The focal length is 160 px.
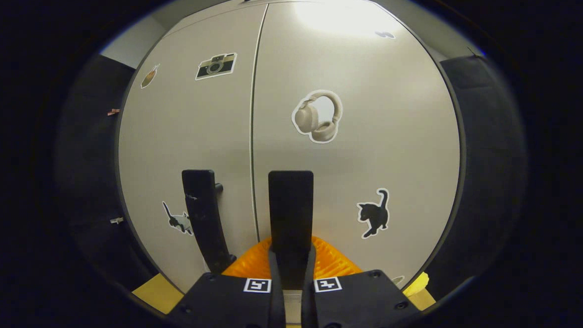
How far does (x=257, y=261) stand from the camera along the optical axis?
0.299ft

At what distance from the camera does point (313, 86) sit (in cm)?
13.0

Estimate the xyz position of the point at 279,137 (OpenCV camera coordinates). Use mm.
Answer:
(-10, -25, 135)

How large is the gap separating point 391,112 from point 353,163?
73 mm

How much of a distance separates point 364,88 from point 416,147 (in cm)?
8.9

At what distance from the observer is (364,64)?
0.417ft

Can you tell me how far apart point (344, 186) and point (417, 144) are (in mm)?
98

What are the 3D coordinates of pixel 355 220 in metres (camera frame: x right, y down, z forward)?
(0.063, 0.063, 0.139)

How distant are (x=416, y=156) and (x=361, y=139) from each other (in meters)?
0.071

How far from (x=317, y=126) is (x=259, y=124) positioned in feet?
0.168

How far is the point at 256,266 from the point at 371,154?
0.453ft

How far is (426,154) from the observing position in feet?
0.425

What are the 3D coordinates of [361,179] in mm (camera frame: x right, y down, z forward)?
(63, 16, 135)

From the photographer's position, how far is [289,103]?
0.132m

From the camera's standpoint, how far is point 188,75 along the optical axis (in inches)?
5.36

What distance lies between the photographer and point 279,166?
0.137 meters

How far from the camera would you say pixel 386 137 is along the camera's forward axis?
130 millimetres

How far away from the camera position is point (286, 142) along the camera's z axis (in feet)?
0.442
